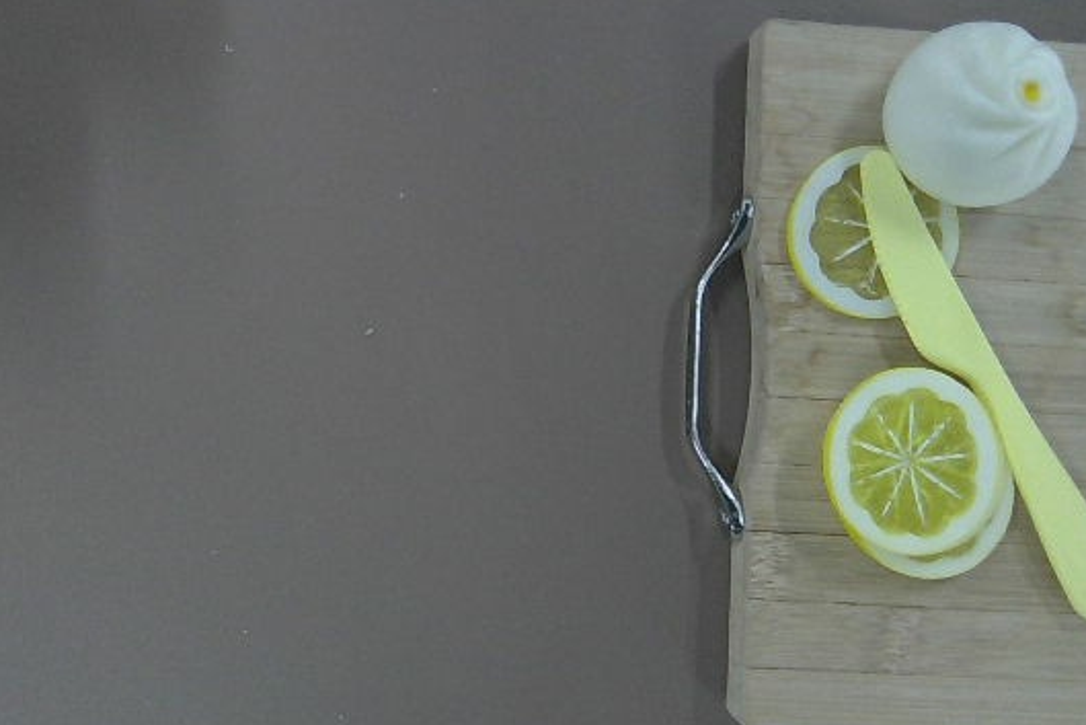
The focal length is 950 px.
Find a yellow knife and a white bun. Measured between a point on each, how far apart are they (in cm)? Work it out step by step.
Yellow knife: at (984, 380), depth ≈ 31.3 cm
White bun: at (980, 111), depth ≈ 29.1 cm
Difference in the image plane ≈ 8.5 cm
Depth difference = 31.3 − 29.1 = 2.2 cm
Straight-line distance = √(difference in the image plane² + depth difference²) = √(8.5² + 2.2²) = 8.8 cm
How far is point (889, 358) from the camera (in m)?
0.321
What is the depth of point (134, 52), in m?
0.330
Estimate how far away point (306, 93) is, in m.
0.333
